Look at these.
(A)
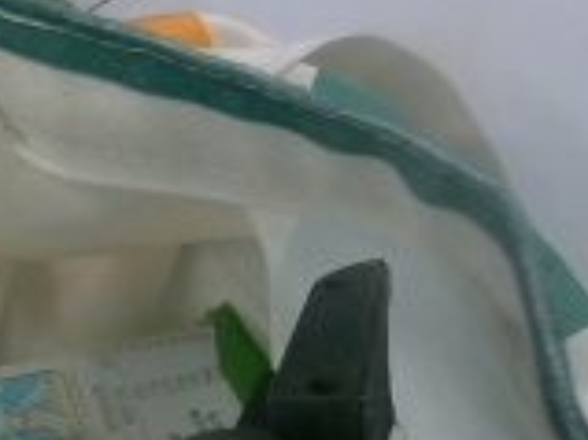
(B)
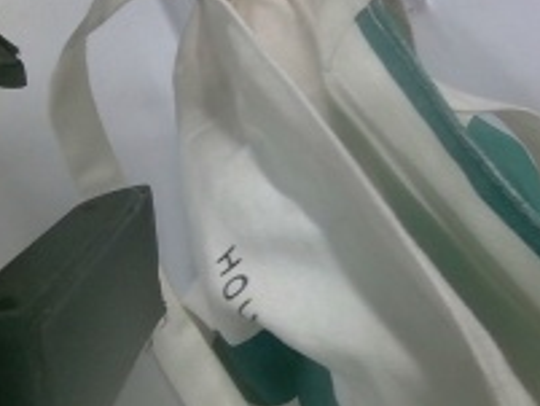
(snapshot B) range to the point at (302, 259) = 16.7cm.
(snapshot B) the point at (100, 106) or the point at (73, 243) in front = The point at (73, 243).
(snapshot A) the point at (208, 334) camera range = 24.2cm.
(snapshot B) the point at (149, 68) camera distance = 42.7cm.
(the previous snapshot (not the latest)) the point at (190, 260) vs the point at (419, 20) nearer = The point at (190, 260).
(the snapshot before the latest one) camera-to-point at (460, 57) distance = 30.4cm.
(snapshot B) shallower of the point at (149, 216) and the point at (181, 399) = The point at (149, 216).
